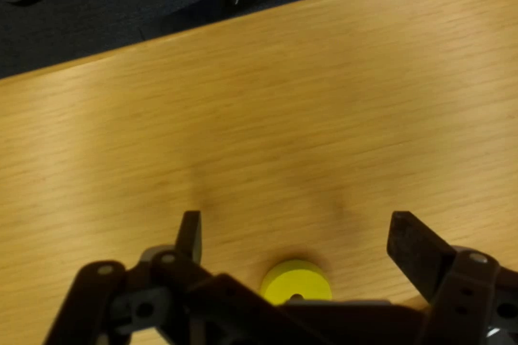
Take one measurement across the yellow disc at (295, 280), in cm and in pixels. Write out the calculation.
Physical span: about 3.3 cm
Opposite edges: (260, 284), (326, 278)
Span in pixels = sqrt((326 - 260)^2 + (284 - 278)^2) = 66 px
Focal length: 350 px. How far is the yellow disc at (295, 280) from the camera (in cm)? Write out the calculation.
Depth = focal length * physical span / span in pixels = 350 * 3.3 / 66 = 17.5 cm
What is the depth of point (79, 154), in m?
0.164
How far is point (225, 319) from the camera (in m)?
0.083
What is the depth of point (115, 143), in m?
0.164
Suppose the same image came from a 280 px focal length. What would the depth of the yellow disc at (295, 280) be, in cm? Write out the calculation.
Depth = focal length * physical span / span in pixels = 280 * 3.3 / 66 = 14.0 cm
